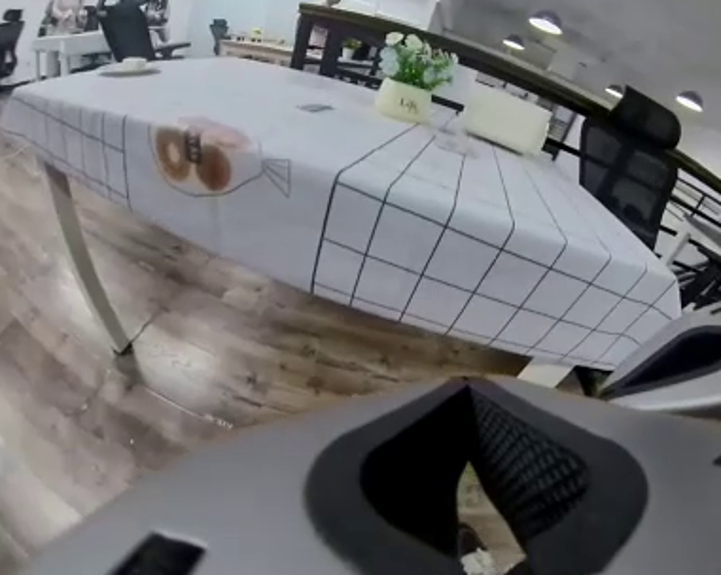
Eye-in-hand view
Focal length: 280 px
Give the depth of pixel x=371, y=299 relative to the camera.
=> 355 mm.
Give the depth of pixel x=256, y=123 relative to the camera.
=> 333 mm.
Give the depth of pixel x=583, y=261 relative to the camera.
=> 251 mm.
